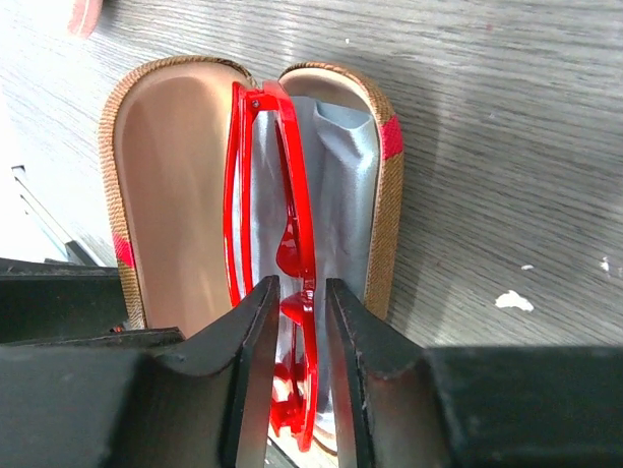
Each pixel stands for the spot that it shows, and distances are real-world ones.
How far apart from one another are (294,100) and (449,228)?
0.207ft

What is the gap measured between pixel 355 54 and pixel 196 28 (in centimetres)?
9.1

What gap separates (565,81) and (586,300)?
0.057m

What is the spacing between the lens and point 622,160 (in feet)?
0.300

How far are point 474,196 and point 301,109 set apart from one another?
0.058 m

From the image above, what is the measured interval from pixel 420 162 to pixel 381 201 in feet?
0.089

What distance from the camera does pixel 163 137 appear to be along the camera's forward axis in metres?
0.122

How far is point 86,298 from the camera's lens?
13.9 centimetres

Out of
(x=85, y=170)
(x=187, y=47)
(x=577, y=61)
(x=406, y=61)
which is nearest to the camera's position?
(x=577, y=61)

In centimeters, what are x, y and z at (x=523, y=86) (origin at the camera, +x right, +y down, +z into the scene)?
(5.3, -3.7, 10.0)

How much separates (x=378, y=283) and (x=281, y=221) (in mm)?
36

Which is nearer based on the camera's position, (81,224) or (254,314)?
(254,314)

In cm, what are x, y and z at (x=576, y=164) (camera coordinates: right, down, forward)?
(6.5, -1.7, 9.8)

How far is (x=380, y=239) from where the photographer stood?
0.115 meters

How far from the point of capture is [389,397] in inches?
1.81

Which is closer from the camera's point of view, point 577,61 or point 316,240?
point 577,61

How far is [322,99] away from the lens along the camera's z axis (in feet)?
0.392

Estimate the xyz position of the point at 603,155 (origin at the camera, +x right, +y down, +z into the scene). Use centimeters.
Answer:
(6.9, -1.9, 9.4)

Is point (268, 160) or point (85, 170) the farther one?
point (85, 170)

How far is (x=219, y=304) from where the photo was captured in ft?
0.515

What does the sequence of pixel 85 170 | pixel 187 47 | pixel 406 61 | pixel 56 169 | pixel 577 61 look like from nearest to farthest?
pixel 577 61 < pixel 406 61 < pixel 187 47 < pixel 85 170 < pixel 56 169

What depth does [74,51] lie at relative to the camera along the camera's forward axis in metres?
0.284

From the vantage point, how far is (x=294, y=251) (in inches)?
4.91
